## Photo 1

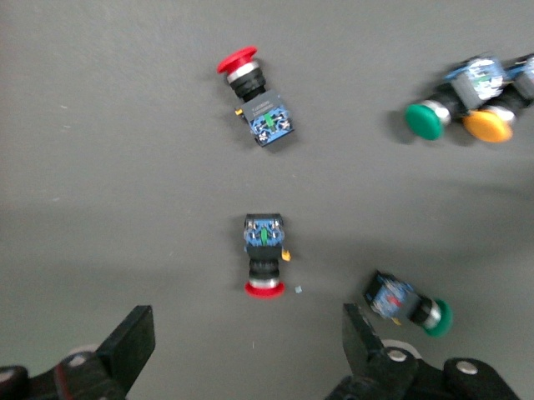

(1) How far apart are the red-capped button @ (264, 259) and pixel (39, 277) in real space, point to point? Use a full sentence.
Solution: Measured in 3D, the distance from the red-capped button @ (264, 259) to pixel (39, 277) is 22.8 centimetres.
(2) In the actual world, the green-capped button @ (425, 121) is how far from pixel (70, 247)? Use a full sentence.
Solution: The green-capped button @ (425, 121) and pixel (70, 247) are 35.7 centimetres apart.
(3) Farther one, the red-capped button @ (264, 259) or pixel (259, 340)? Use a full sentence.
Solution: Of the red-capped button @ (264, 259) and pixel (259, 340), the more remote from the camera is pixel (259, 340).
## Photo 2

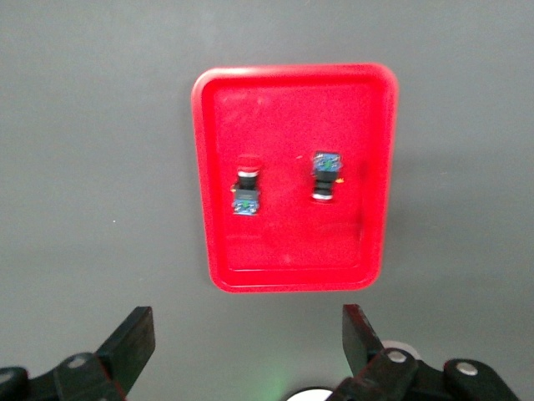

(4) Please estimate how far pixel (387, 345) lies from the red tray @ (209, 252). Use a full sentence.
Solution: The distance from pixel (387, 345) to the red tray @ (209, 252) is 35.9 centimetres.
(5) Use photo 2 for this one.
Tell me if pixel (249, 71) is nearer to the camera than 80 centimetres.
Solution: yes
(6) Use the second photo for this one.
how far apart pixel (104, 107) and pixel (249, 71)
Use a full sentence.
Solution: Between pixel (104, 107) and pixel (249, 71), the distance is 20.7 centimetres.
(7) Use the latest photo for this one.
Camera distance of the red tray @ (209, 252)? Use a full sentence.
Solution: The distance from the camera to the red tray @ (209, 252) comes out to 49.6 centimetres.
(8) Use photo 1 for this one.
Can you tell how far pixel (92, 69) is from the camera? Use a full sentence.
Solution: Looking through the camera, pixel (92, 69) is about 28.6 centimetres away.
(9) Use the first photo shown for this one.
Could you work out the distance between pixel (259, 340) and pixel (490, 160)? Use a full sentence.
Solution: The direct distance between pixel (259, 340) and pixel (490, 160) works out to 30.3 centimetres.
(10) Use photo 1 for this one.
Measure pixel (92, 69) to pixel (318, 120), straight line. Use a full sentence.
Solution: Taking depth into account, pixel (92, 69) and pixel (318, 120) are 21.0 centimetres apart.
